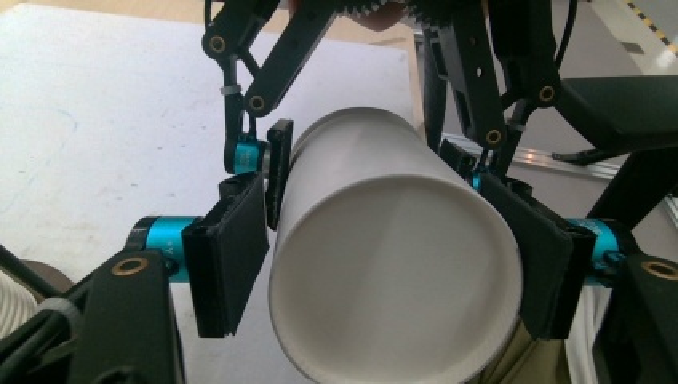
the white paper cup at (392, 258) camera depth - 7.4 centimeters
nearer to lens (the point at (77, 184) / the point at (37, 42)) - the point at (77, 184)
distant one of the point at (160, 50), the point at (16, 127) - the point at (160, 50)
